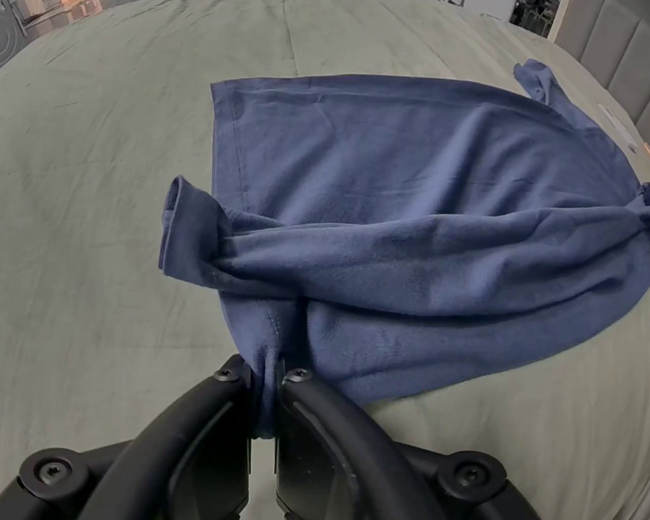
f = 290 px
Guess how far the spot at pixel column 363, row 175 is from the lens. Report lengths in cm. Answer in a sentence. In this image, the depth of the spot at pixel column 363, row 175 is roughly 19.6 centimetres.
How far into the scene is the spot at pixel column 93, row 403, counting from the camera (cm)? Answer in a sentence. The distance between the lens and the spot at pixel column 93, row 403 is 11.1 centimetres.
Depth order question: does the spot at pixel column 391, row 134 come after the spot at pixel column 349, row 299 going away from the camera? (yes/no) yes
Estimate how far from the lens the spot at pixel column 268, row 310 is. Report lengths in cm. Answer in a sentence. The camera sees the spot at pixel column 268, row 310 at a depth of 12.4 centimetres.
